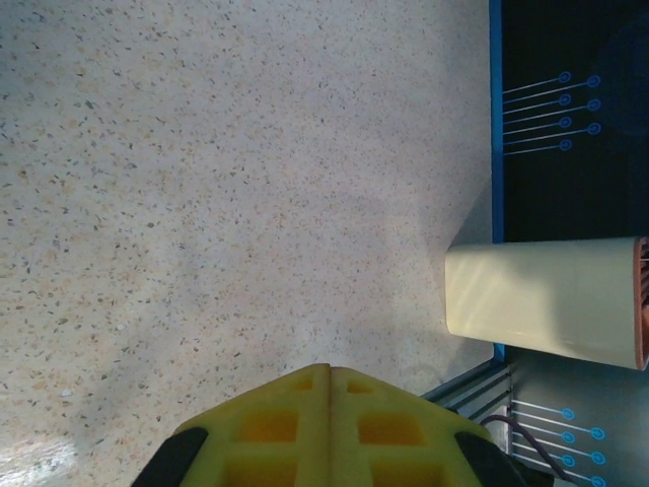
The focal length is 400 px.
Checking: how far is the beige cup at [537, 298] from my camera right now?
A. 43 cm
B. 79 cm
A
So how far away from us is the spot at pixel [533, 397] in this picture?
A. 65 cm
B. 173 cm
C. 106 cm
A
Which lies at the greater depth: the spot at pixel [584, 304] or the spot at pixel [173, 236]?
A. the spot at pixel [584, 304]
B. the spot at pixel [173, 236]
A
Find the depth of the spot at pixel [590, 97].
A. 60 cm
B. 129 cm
A
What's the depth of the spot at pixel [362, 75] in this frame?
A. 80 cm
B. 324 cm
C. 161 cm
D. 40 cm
D
